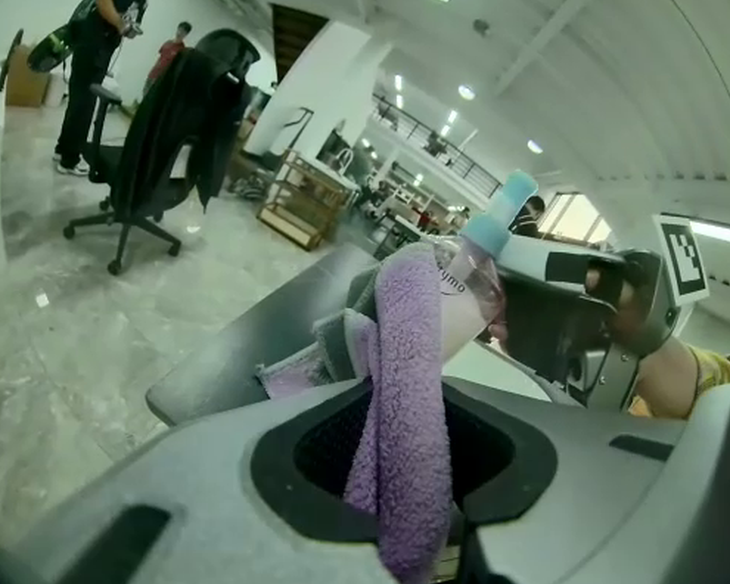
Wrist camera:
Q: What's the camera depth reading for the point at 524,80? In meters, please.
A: 1.41
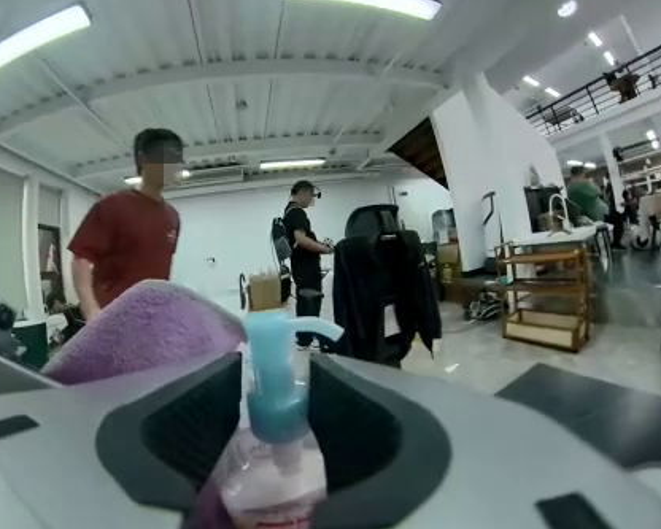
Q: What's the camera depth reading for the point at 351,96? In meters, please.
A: 2.86
